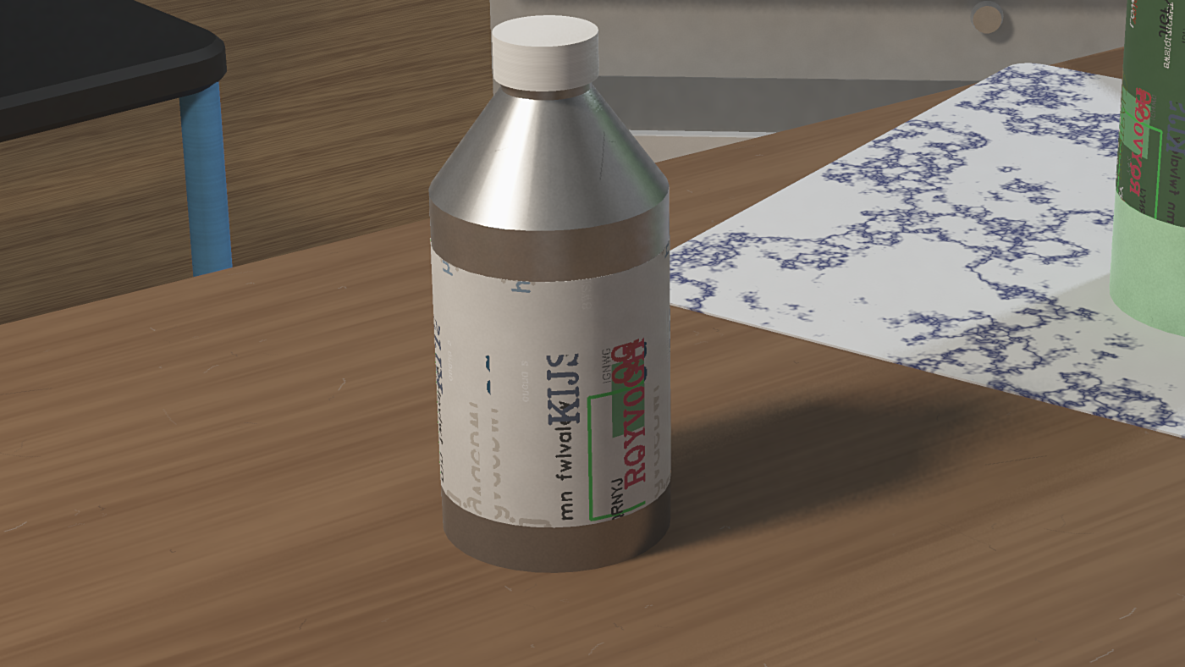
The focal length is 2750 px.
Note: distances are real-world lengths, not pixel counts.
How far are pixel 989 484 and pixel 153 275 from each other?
6.419 feet

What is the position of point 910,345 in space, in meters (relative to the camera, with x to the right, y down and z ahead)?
(0.110, 0.004, 0.951)

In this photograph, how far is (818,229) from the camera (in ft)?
3.457

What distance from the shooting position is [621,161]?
2.545 feet

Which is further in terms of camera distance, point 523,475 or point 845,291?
point 845,291

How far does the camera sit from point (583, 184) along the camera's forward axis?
0.767 m

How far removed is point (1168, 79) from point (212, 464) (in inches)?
13.55

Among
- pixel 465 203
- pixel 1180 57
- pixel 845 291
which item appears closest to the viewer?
pixel 465 203

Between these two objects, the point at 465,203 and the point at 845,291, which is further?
the point at 845,291

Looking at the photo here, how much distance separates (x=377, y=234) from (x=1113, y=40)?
1.389m

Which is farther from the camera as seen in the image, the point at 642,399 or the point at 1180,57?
the point at 1180,57

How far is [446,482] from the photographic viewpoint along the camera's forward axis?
2.682 ft

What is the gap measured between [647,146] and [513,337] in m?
1.507

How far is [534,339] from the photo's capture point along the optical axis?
30.53 inches

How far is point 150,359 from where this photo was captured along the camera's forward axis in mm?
953

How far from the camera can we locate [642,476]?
0.805m

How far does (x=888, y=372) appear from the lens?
93.3 cm

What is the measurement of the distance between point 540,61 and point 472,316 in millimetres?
76

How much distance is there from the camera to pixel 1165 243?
3.108 ft

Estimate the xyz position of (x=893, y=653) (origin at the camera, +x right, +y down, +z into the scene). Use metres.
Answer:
(0.083, 0.088, 0.759)

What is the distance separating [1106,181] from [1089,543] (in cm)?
31.2

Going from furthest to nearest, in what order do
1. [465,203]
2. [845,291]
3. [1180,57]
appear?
[845,291]
[1180,57]
[465,203]

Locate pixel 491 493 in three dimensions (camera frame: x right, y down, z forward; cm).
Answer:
(-2.9, 4.7, 80.0)
